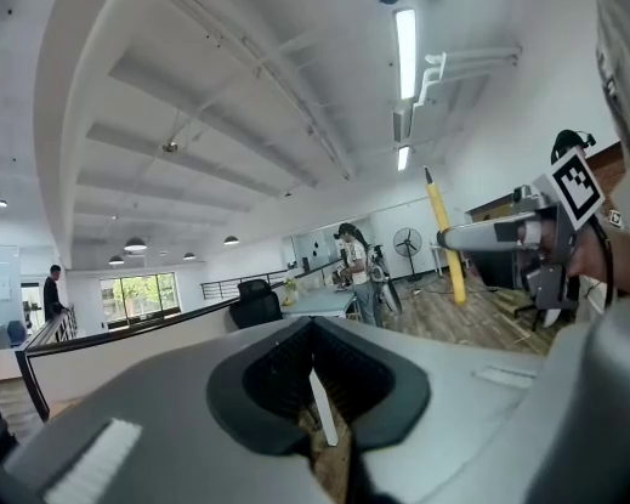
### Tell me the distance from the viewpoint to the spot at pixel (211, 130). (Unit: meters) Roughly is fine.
2.6 meters

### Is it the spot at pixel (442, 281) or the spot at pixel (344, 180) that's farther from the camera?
The spot at pixel (344, 180)

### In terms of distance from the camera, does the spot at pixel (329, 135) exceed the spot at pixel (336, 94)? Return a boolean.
True

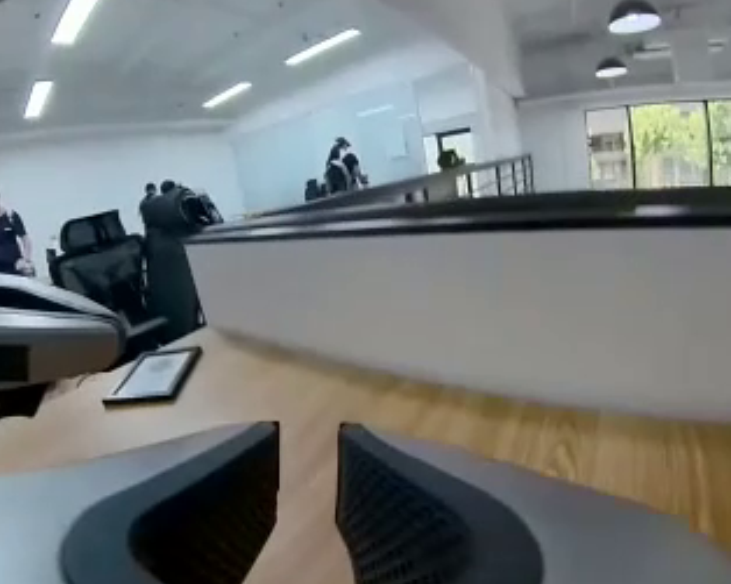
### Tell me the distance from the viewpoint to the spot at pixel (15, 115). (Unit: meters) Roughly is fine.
3.6 meters

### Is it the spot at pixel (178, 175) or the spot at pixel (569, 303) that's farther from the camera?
The spot at pixel (178, 175)

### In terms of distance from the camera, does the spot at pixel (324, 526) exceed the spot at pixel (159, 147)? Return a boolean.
False

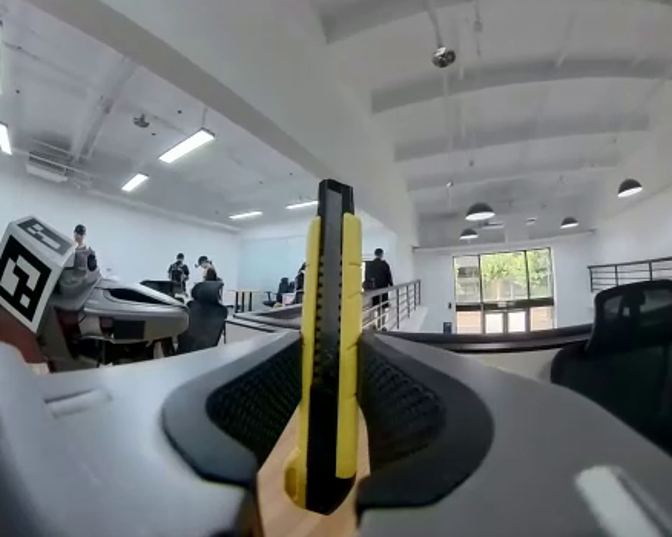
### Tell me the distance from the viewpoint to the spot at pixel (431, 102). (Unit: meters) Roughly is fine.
2.8 meters

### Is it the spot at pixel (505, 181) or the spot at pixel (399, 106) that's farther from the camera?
The spot at pixel (505, 181)

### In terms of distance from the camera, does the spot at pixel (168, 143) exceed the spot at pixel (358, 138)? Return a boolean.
True

